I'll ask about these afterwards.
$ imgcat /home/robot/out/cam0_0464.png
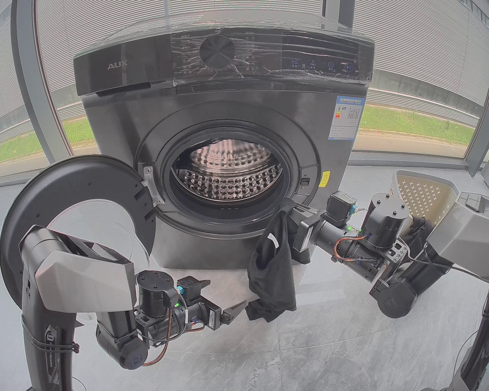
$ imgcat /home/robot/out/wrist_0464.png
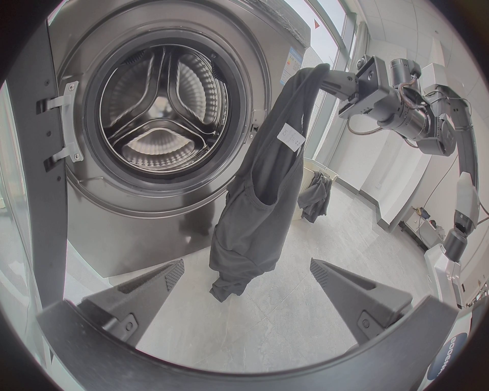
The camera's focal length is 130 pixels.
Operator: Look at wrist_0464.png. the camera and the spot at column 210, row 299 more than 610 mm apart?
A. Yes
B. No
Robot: B
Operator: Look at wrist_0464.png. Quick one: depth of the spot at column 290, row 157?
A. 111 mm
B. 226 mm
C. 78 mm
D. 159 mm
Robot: D
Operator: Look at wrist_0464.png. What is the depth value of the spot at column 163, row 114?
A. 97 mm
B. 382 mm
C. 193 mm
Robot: B
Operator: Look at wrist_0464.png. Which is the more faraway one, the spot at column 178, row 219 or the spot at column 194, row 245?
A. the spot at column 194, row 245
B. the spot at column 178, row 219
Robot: A
